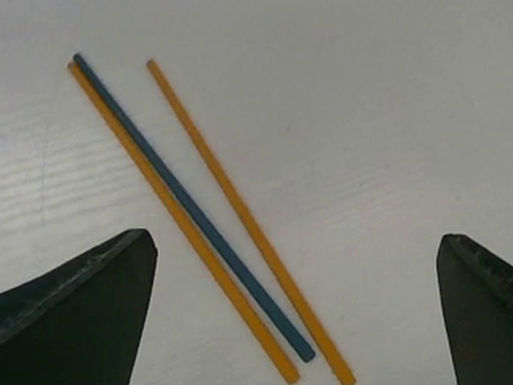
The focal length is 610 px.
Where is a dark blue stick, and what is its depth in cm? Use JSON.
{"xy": [246, 276], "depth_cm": 29.4}
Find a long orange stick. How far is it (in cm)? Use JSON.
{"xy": [301, 305], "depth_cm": 29.6}
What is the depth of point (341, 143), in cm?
32.0
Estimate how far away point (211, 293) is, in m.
0.29
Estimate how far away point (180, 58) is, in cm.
31.1
